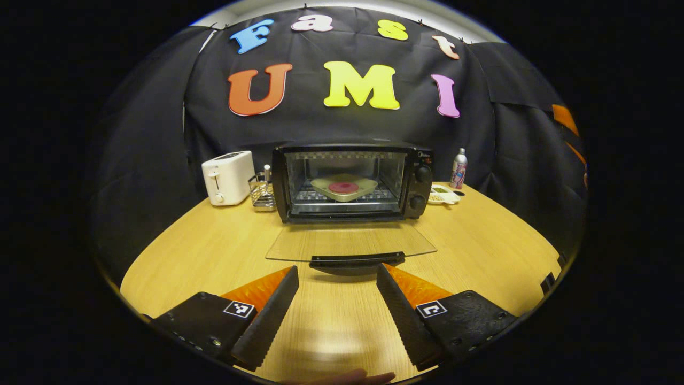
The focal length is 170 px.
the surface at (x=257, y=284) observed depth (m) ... 0.100
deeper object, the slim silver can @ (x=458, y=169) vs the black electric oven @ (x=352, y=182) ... slim silver can
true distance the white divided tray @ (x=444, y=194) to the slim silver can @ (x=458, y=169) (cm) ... 17.0
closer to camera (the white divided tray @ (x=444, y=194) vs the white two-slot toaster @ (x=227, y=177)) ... white two-slot toaster
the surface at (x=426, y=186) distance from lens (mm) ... 330
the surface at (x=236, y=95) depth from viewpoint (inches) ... 20.4
